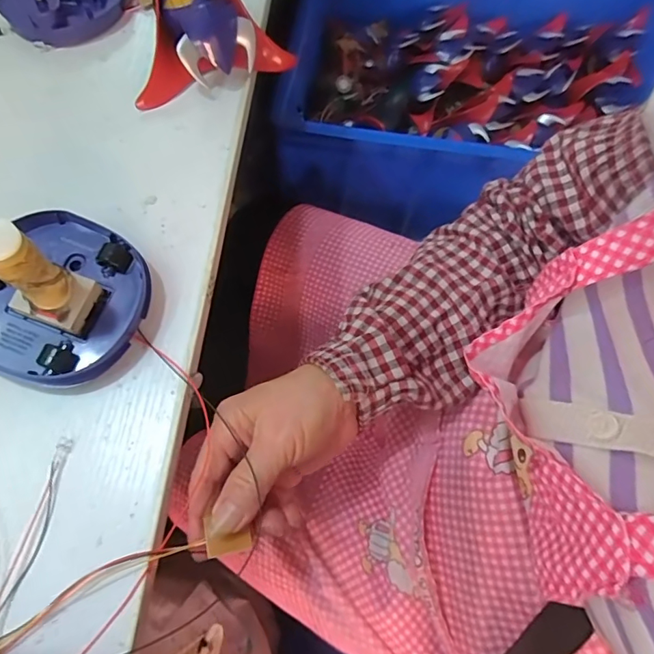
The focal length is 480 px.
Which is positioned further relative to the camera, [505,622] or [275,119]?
[275,119]

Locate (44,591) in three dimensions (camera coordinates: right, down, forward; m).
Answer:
(-0.147, 0.137, 0.243)

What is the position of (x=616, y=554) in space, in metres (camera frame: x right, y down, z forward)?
(0.111, 0.088, 0.201)

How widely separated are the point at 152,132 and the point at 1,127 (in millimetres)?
125

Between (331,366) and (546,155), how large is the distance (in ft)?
0.682

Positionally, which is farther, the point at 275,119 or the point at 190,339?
the point at 275,119

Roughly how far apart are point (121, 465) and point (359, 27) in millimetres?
782

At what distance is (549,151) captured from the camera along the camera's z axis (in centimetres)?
33.6

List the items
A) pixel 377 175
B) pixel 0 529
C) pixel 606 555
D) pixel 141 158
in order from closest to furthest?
pixel 606 555 < pixel 0 529 < pixel 141 158 < pixel 377 175

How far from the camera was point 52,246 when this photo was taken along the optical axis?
0.958ft

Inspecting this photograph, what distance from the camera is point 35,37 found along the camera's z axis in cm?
36.4

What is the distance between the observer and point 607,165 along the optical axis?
0.971 feet

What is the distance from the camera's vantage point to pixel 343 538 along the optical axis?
39.8 centimetres

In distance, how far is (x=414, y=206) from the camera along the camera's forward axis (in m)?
0.677

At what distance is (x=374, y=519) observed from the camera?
0.406 m

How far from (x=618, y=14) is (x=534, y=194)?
678 mm

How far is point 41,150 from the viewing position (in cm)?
34.6

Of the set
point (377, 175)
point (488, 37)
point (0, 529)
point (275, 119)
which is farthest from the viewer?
point (488, 37)

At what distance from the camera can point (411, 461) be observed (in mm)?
387

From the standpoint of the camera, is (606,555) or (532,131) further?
(532,131)

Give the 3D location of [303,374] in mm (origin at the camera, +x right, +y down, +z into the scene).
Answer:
(-15, 28, 294)

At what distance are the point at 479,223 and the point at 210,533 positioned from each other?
27.4 cm
